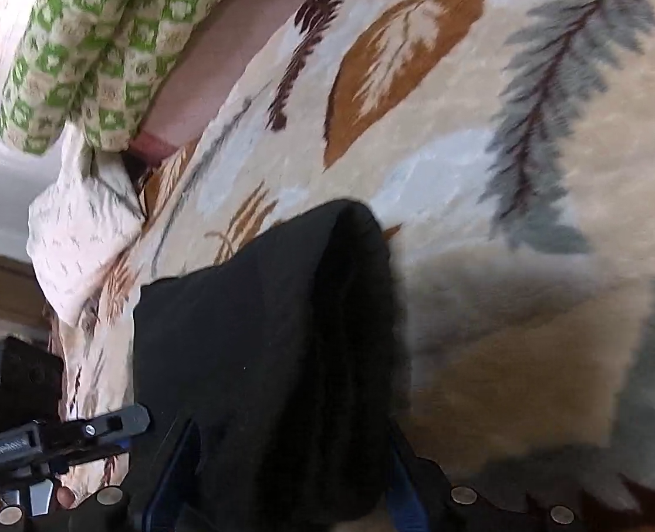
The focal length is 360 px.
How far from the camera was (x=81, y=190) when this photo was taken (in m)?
0.456

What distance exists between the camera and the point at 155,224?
45.9 cm

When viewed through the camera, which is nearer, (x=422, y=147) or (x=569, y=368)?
(x=569, y=368)

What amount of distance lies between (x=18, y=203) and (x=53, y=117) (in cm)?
87.9

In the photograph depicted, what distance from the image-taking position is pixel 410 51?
187mm

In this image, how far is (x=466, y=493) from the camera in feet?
0.232

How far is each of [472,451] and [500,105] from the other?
5.29 inches

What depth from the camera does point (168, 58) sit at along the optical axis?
0.347m

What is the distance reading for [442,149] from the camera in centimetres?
14.9

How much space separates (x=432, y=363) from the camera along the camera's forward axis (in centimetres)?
11.6

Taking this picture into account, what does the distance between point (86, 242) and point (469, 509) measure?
604 mm

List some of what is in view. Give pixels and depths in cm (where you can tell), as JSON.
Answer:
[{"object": "green-and-white quilt", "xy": [108, 28]}, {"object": "pants", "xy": [272, 351]}, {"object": "white pillow", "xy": [78, 238], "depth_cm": 48.6}]

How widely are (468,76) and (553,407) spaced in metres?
0.147

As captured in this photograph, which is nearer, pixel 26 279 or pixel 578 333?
pixel 578 333

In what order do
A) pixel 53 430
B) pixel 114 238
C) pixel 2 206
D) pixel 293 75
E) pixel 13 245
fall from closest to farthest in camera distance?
pixel 53 430
pixel 293 75
pixel 114 238
pixel 2 206
pixel 13 245

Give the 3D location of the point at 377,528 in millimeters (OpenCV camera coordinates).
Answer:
(21, 90, 102)

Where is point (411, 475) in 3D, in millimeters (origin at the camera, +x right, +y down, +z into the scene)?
(23, 52, 79)

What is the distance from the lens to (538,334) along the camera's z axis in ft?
0.308
